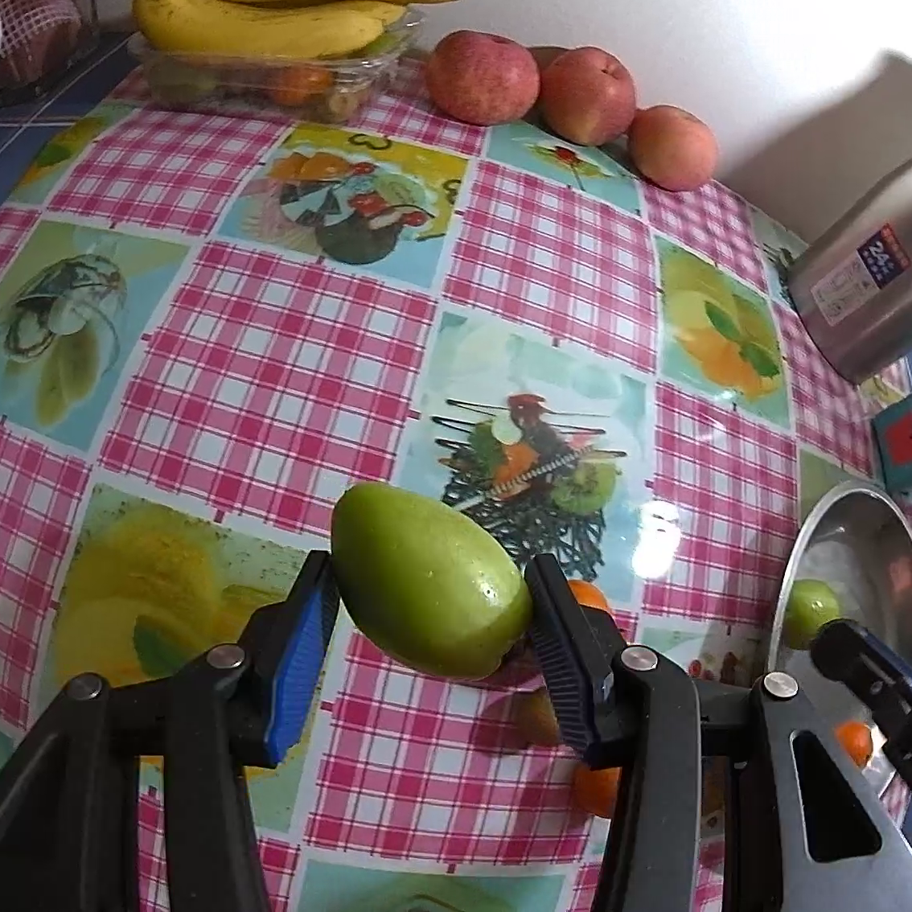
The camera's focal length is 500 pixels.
Sweeping your gaze from the left side of the picture, which of the fruit at (428, 583) or the orange at (593, 794) would you notice later?
Answer:
The orange.
Would cropping away the right half of this picture keep the orange at (593, 794) in view?
Answer:
No.
Suppose a depth sensor read the fruit at (428, 583) as exactly as far away as the orange at (593, 794), and the reading for the orange at (593, 794) was accurate. Was the reading for the fruit at (428, 583) too low or too high?
Answer:
Too high.
Pulled directly away from the camera, would the orange at (593, 794) lead the way ahead of the fruit at (428, 583)?
Answer:
Yes.
